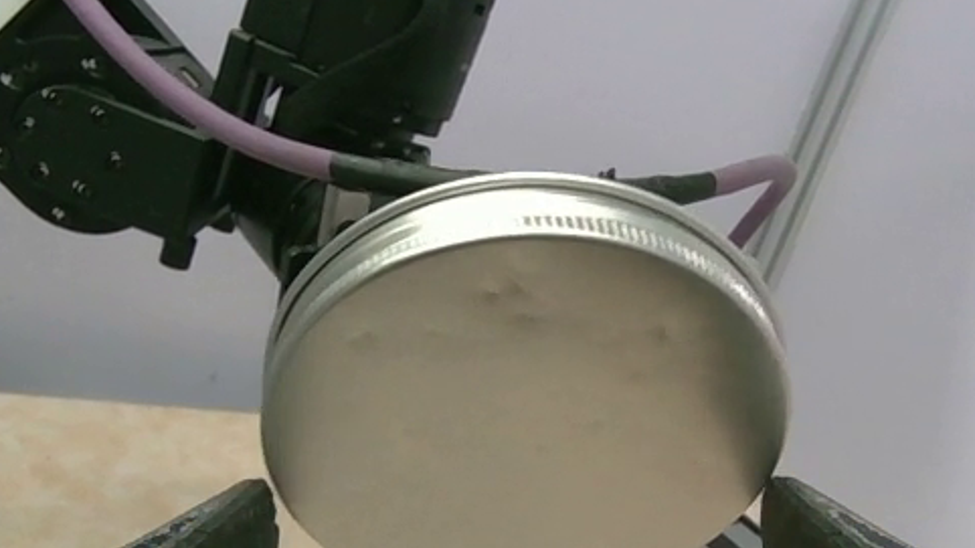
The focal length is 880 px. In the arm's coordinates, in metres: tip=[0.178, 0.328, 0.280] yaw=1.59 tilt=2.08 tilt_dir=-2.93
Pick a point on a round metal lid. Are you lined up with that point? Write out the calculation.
Round metal lid: at (528, 383)
Where the gripper would land if it went straight down: below the image
Offset right in the image ≈ -0.007 m
Offset up in the image ≈ -0.013 m, after correcting for the viewing angle (in raw pixels, the point is above the landing spot)
Image right, in the arm's axes = (cos(yaw), sin(yaw)) = (cos(1.59), sin(1.59)) = (-0.019, 1.000)
Image up, in the arm's axes = (-sin(yaw), cos(yaw)) = (-1.000, -0.019)
Move = offset right × image right + offset up × image up = -0.007 × (-0.019, 1.000) + (-0.013) × (-1.000, -0.019) = (0.013, -0.007) m
New position = tip + move = (0.178, 0.328) + (0.013, -0.007) = (0.191, 0.321) m
Distance to move = √(0.013² + (-0.007)²) = 0.015 m
Lined up (within 0.02 m)? 0.015 < 0.02, so yes
